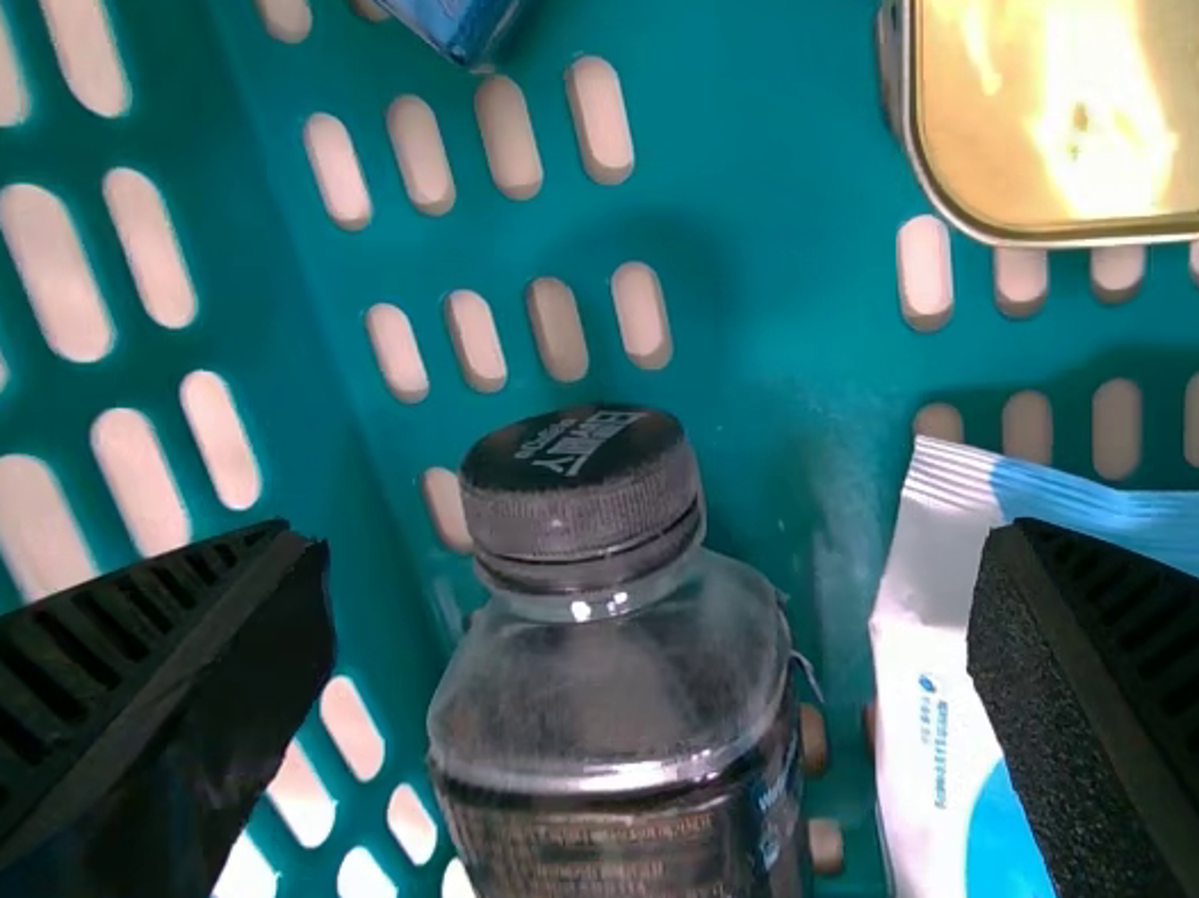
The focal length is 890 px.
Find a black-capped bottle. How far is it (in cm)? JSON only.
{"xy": [612, 712], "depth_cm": 14.4}
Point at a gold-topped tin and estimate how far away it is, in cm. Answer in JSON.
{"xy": [1147, 83], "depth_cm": 10.9}
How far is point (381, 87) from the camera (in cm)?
16.5
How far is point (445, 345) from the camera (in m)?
0.186
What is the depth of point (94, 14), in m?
0.140
